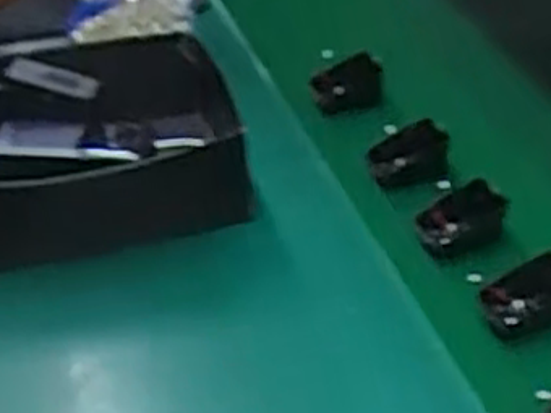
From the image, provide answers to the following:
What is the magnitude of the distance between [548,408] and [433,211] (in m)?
0.201

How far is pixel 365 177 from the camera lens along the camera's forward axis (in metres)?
0.830

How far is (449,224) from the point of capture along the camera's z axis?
0.778 m

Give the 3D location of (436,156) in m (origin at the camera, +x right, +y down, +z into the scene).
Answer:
(0.127, -0.040, 0.824)

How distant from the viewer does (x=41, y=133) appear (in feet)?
2.523

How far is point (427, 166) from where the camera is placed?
2.716 ft

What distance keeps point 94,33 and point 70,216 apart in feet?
0.566

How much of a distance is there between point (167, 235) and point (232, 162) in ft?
0.255

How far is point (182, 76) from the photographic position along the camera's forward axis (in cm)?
80.2

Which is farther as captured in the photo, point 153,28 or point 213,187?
point 153,28

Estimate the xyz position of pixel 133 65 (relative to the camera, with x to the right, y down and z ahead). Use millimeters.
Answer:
(-106, -106, 800)

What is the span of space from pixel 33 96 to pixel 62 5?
0.202 metres

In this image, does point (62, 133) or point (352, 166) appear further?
point (352, 166)

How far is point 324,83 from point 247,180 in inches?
6.15

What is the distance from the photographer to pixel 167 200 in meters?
0.765

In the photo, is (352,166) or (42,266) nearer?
(42,266)

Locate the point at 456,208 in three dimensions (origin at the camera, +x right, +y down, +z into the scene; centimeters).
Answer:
(13.6, 0.1, 78.7)

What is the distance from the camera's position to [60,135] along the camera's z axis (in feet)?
2.487

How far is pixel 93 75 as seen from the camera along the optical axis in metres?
0.824

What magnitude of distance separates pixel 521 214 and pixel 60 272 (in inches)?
36.87

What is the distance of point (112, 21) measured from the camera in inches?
34.15
